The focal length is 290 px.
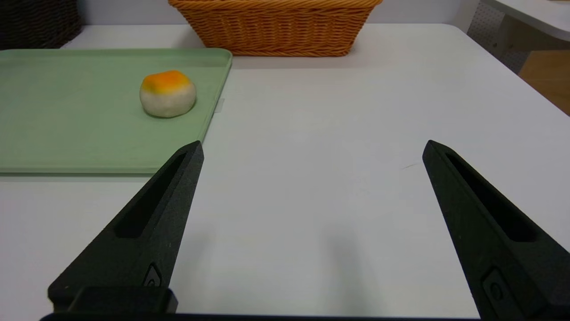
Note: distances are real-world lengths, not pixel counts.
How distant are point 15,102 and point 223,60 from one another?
266 millimetres

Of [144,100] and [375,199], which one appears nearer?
[375,199]

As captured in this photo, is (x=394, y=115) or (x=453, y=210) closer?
(x=453, y=210)

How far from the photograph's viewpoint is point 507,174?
0.26 m

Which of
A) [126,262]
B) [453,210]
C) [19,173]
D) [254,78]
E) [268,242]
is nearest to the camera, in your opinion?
[126,262]

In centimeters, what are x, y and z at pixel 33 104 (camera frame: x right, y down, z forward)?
(-31.1, -7.0, 35.1)

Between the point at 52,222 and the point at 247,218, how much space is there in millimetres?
154

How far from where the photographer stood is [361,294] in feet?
0.61

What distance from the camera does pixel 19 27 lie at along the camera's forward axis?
430 millimetres

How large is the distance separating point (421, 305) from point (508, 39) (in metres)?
0.94

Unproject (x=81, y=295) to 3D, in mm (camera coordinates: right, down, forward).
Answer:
(-40, 26, 56)

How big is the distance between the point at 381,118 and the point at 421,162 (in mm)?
77

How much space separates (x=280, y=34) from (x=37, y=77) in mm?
347

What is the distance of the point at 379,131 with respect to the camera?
0.31 meters

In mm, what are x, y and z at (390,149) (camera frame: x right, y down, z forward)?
(104, -13, 290)

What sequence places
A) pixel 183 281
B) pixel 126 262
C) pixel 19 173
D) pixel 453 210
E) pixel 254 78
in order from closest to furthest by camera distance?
pixel 126 262 → pixel 453 210 → pixel 183 281 → pixel 19 173 → pixel 254 78

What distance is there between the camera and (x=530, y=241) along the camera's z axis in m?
0.07

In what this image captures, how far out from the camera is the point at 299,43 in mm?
435

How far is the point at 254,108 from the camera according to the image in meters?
0.35

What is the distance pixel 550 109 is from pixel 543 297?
394 mm

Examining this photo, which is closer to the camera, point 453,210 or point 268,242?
point 453,210

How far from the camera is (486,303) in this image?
0.08 meters

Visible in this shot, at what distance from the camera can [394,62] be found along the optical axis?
1.449ft
